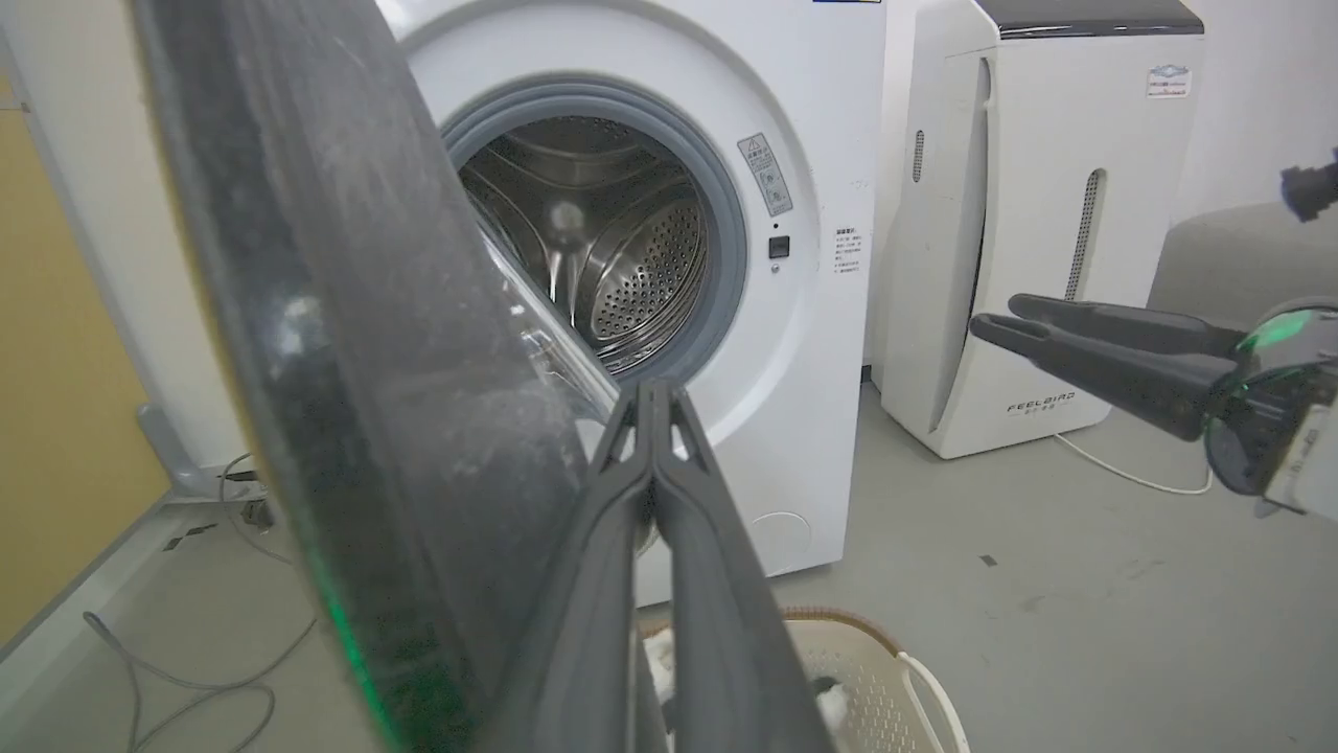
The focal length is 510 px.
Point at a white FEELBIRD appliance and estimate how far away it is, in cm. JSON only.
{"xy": [1024, 208], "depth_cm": 71.8}
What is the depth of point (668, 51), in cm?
44.2
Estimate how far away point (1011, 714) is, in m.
0.54
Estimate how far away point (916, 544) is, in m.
0.77
